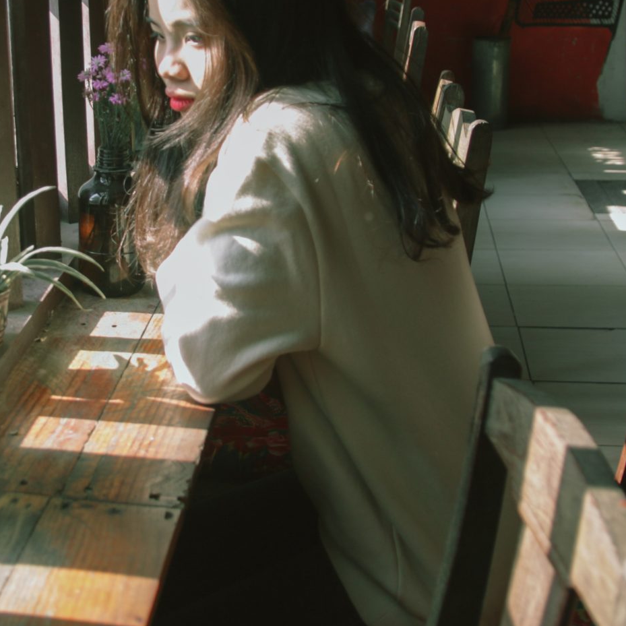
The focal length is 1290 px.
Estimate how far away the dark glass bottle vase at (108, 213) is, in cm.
232.6
